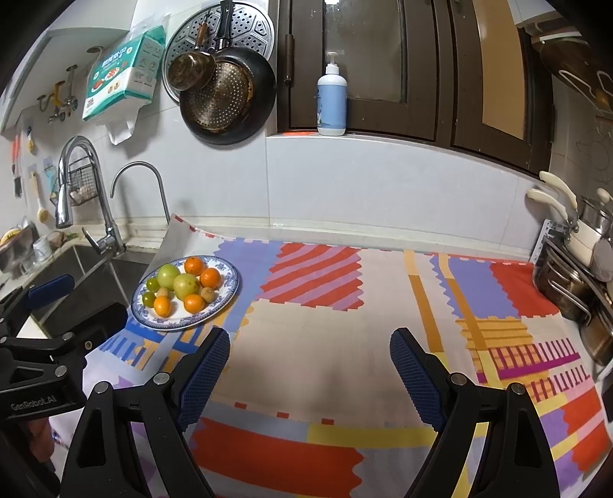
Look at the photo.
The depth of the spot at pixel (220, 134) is 413 millimeters.
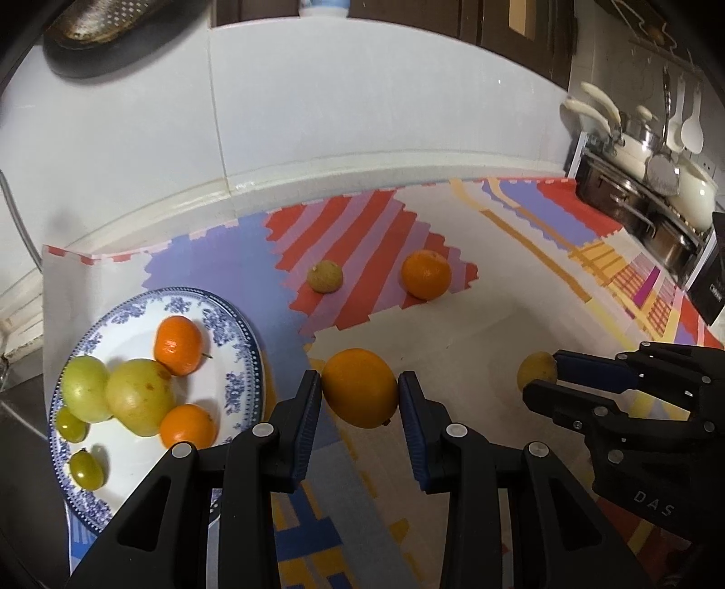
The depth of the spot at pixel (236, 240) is 281 millimeters.
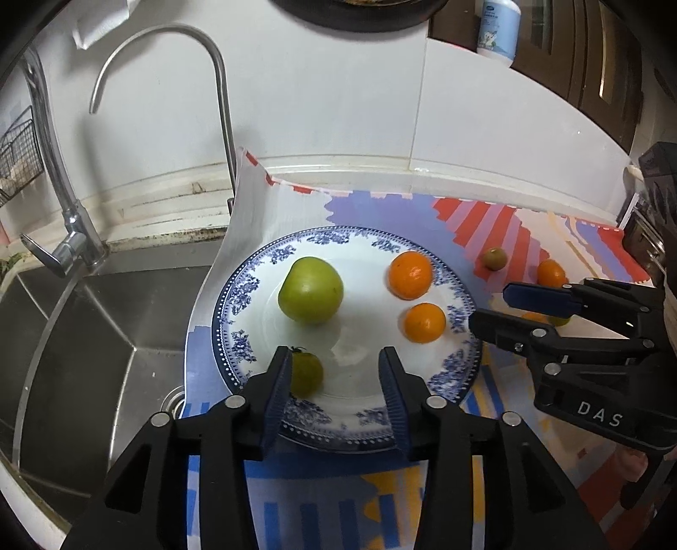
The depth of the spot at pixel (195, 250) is 296 millimeters.
